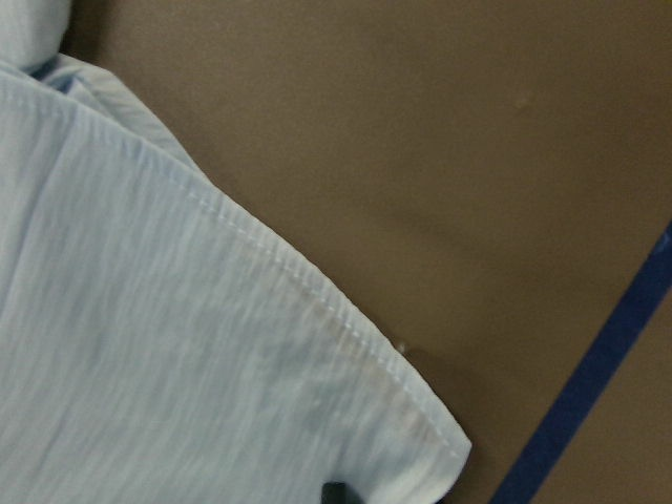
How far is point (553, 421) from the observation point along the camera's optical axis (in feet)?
0.475

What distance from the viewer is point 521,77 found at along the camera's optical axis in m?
0.146

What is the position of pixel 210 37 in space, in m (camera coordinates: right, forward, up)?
(-0.041, 0.157, 0.069)

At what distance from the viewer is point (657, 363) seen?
0.141 m

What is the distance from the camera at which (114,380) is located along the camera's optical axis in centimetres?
15.8

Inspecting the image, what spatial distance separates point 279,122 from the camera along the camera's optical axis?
155mm

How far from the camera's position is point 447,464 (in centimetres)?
14.1

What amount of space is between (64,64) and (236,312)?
9.9 centimetres

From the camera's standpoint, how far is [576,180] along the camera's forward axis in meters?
0.144

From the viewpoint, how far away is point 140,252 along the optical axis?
15.6 centimetres

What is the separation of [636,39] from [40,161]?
0.188 meters

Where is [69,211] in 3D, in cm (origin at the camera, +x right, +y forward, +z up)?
(-8.7, 15.7, 1.3)

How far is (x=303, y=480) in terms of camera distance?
150mm

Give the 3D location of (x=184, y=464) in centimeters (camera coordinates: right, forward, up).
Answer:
(-4.9, 15.6, -6.9)

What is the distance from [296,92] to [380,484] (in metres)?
0.123

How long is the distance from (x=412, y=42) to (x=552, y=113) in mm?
48

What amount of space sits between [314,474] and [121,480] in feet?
0.209

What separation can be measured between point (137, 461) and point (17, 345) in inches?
2.14
